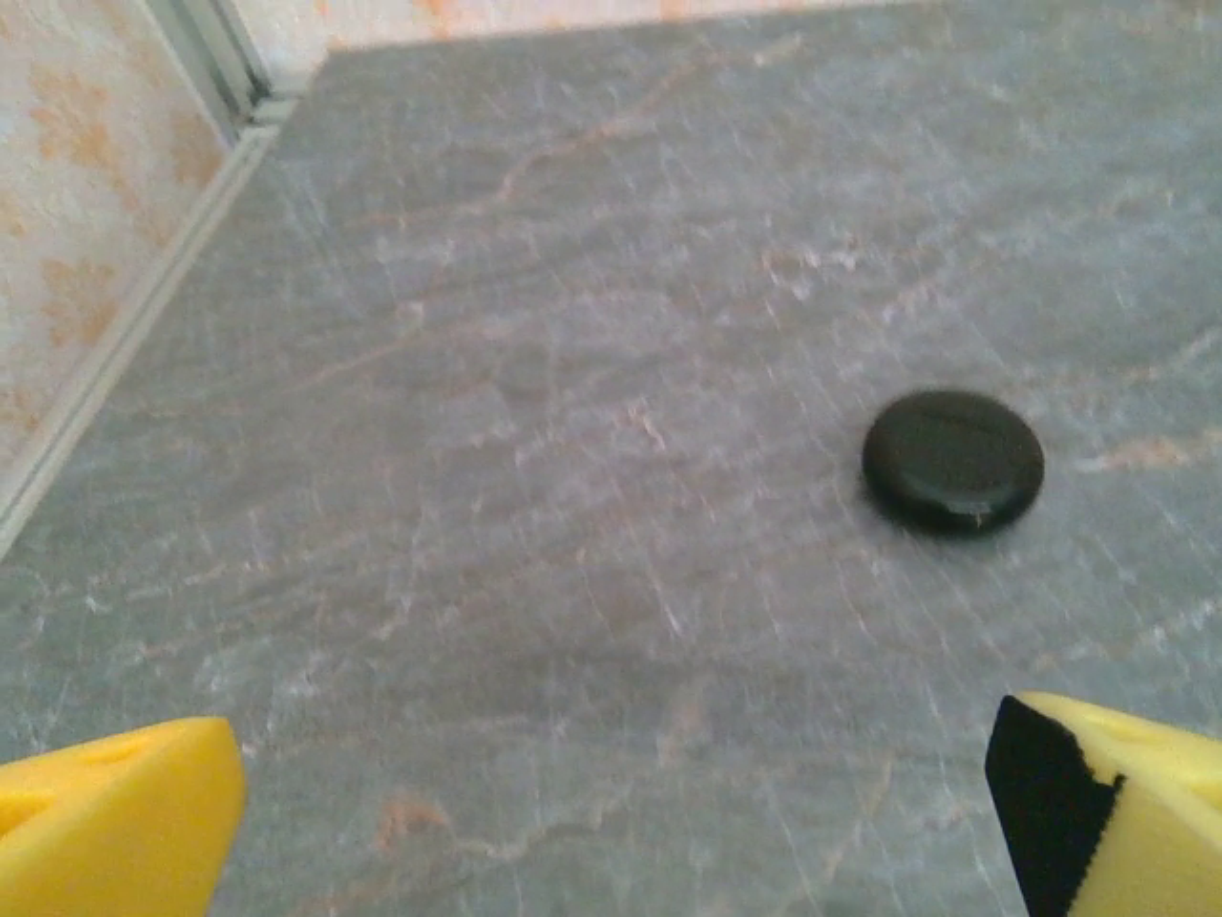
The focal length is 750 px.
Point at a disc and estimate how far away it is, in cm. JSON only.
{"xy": [953, 461], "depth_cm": 21.2}
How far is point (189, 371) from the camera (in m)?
0.309
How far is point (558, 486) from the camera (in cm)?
24.9
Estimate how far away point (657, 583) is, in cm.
22.3
